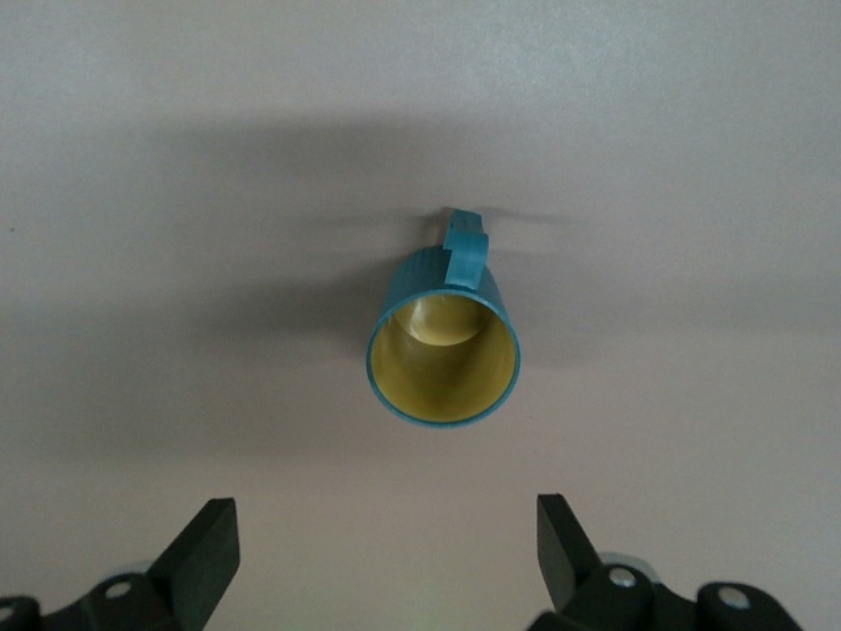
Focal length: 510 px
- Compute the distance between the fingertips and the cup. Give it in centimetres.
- Roughly 20.7 centimetres
